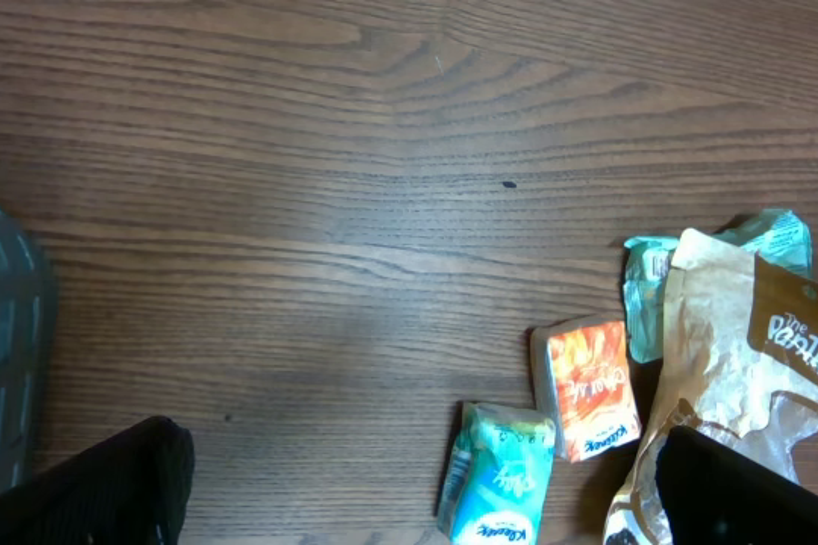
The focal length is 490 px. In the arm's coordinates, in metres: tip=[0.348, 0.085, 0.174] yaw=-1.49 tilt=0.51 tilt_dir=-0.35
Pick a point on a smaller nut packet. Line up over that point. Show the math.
Smaller nut packet: pixel (579, 362)
Going straight down, the gripper lands at: (344, 336)
Gap right in the picture: about 0.129 m
Gap up in the picture: about -0.014 m
Picture right, in the arm's axes = (cos(yaw), sin(yaw)) = (cos(-1.49), sin(-1.49)) = (0.081, -0.997)
Picture up, in the arm's axes = (-sin(yaw), cos(yaw)) = (0.997, 0.081)
Move = gap right * picture right + gap up * picture up = 0.129 * (0.081, -0.997) + (-0.014) * (0.997, 0.081) = (-0.004, -0.130) m
New position = tip + move = (0.348, 0.085) + (-0.004, -0.130) = (0.344, -0.045) m
Length of the move = sqrt((-0.004)^2 + (-0.130)^2) = 0.130 m
Lined up already (within 0.02 m)? 0.130 >= 0.02, so no
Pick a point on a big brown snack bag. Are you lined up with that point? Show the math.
Big brown snack bag: pixel (785, 364)
Going straight down, the gripper lands at: (344, 336)
Gap right in the picture: about 0.225 m
Gap up in the picture: about -0.011 m
Picture right, in the arm's axes = (cos(yaw), sin(yaw)) = (cos(-1.49), sin(-1.49)) = (0.081, -0.997)
Picture up, in the arm's axes = (-sin(yaw), cos(yaw)) = (0.997, 0.081)
Move = gap right * picture right + gap up * picture up = 0.225 * (0.081, -0.997) + (-0.011) * (0.997, 0.081) = (0.007, -0.225) m
New position = tip + move = (0.348, 0.085) + (0.007, -0.225) = (0.355, -0.140) m
Length of the move = sqrt(0.007^2 + (-0.225)^2) = 0.225 m
Lined up (within 0.02 m)? 0.225 >= 0.02, so no
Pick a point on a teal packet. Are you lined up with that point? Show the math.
Teal packet: pixel (502, 456)
Going straight down, the gripper lands at: (344, 336)
Gap right in the picture: about 0.079 m
Gap up in the picture: about -0.061 m
Picture right, in the arm's axes = (cos(yaw), sin(yaw)) = (cos(-1.49), sin(-1.49)) = (0.081, -0.997)
Picture up, in the arm's axes = (-sin(yaw), cos(yaw)) = (0.997, 0.081)
Move = gap right * picture right + gap up * picture up = 0.079 * (0.081, -0.997) + (-0.061) * (0.997, 0.081) = (-0.054, -0.084) m
New position = tip + move = (0.348, 0.085) + (-0.054, -0.084) = (0.294, 0.001) m
Length of the move = sqrt((-0.054)^2 + (-0.084)^2) = 0.100 m
Lined up (within 0.02 m)? 0.100 >= 0.02, so no
